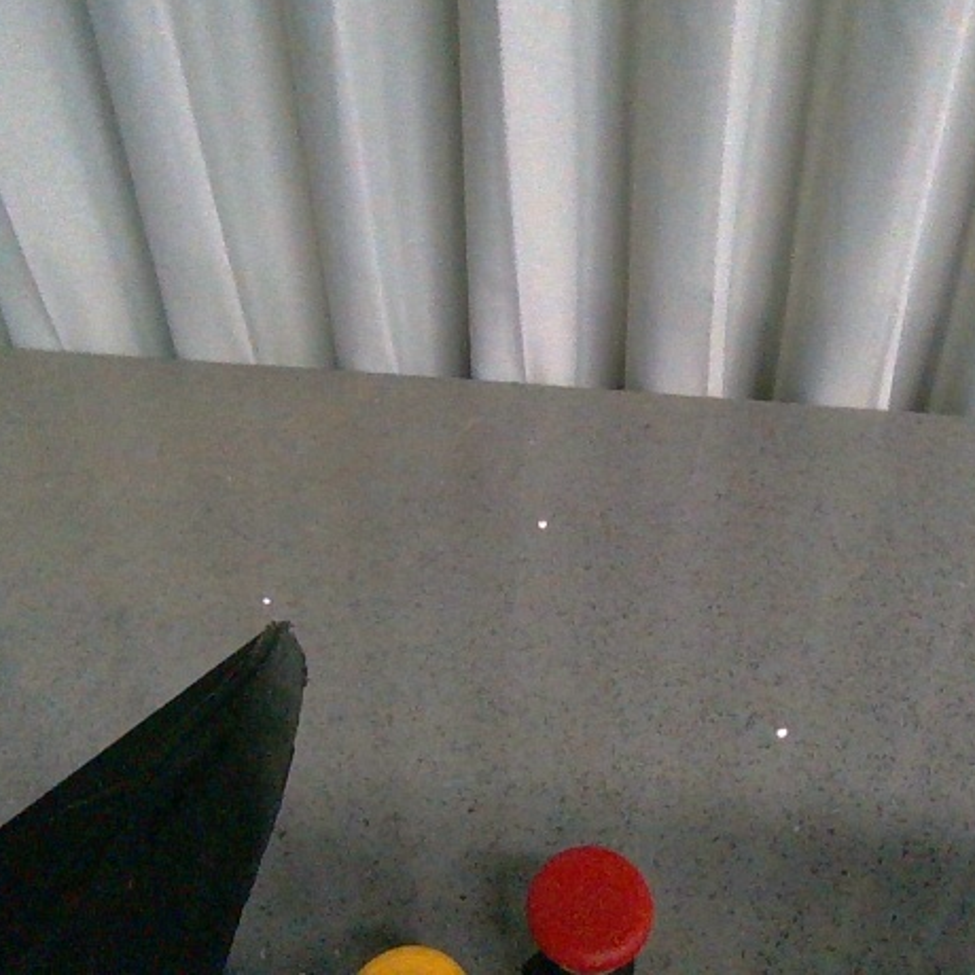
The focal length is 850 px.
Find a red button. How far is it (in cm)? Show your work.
Position in the image: (592, 908)
Edges: (526, 910), (653, 910)
Size in the image = 653 − 526 = 127 px
Physical size ≈ 3.7 cm
Distance from the camera = focal length × physical size ÷ size in the image = 850 × 3.7 ÷ 127 = 24.8 cm
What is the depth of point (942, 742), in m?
0.390
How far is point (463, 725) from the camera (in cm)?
39.8
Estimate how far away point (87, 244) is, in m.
0.699
